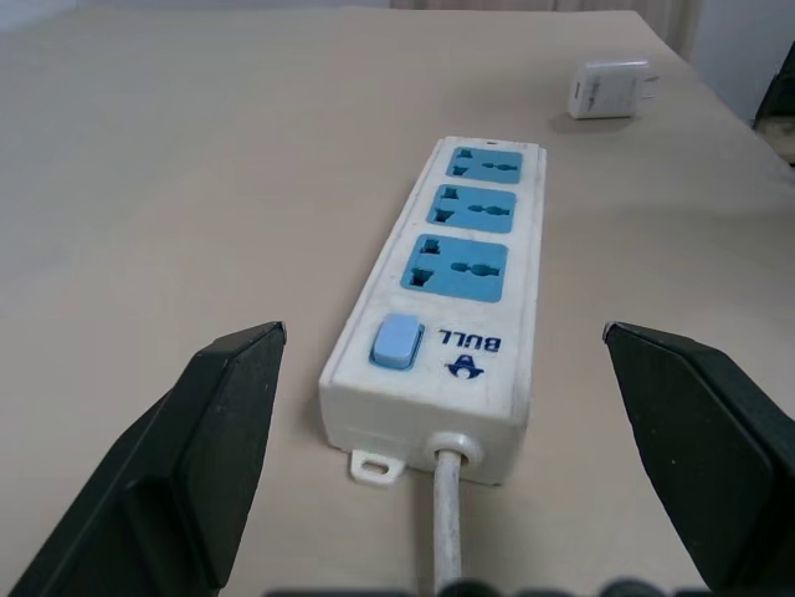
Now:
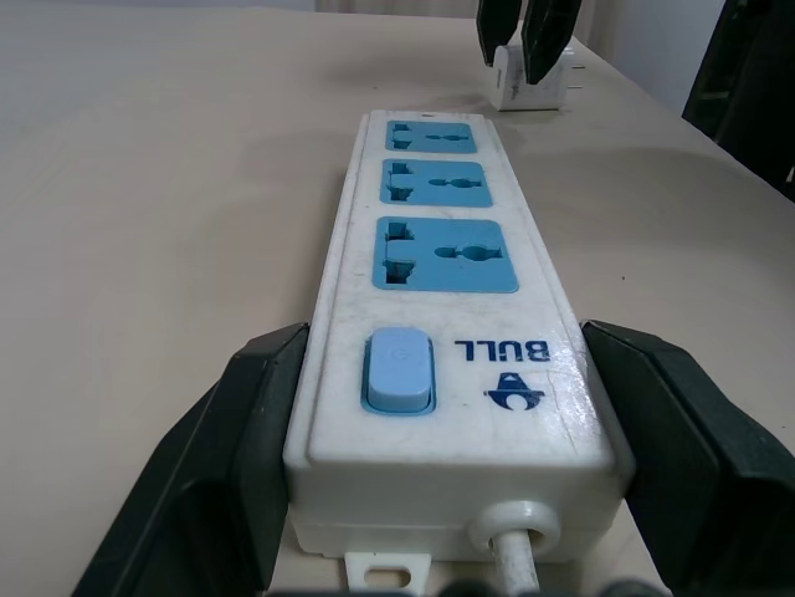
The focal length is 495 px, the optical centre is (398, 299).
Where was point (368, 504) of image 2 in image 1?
[368, 420]
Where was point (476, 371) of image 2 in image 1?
[445, 350]
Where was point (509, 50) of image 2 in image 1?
[588, 68]
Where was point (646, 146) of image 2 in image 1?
[714, 158]
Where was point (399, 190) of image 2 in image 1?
[443, 212]
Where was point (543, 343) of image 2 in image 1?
[498, 340]
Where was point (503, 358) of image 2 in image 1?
[467, 346]
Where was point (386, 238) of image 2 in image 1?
[421, 250]
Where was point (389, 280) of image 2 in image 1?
[413, 282]
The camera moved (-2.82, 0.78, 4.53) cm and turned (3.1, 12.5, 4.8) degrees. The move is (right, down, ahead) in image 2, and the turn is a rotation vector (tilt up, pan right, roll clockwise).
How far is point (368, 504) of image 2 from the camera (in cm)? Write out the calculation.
Same point in image 1: (368, 420)
Lens distortion: small
Corrected for the turn = (368, 420) rotated by (-3.1, -12.5, -4.8) degrees = (267, 461)
Shift in x = 267 - 368 = -101 px
Pixels from centre = 267 - 398 = -131 px
Depth = (focal length * move right - pixels from centre * move ahead) / shift = (495 * (-2.82) - (-131) * 4.53) / (-101) = (-1395.9 - (-593.43)) / (-101) = -802.47 / (-101) = 7.9 cm
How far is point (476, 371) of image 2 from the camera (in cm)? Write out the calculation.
Same point in image 1: (445, 350)
Lens distortion: small
Corrected for the turn = (445, 350) rotated by (-3.1, -12.5, -4.8) degrees = (342, 378)
Shift in x = 342 - 476 = -134 px
Pixels from centre = 342 - 398 = -56 px
Depth = (focal length * move right - pixels from centre * move ahead) / shift = (495 * (-2.82) - (-56) * 4.53) / (-134) = (-1395.9 - (-253.68)) / (-134) = -1142.22 / (-134) = 8.5 cm
